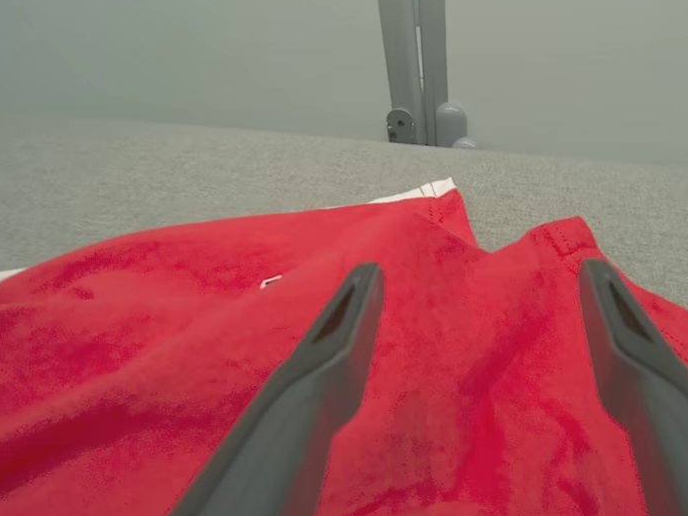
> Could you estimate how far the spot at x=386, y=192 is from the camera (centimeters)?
~27.2 cm
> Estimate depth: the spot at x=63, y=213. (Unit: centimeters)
~29.7 cm
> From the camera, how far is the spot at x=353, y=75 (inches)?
~23.8 in
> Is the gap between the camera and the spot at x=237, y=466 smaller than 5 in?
Yes
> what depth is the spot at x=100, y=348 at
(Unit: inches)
~7.0 in
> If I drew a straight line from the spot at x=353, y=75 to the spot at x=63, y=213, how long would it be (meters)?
~0.398 m
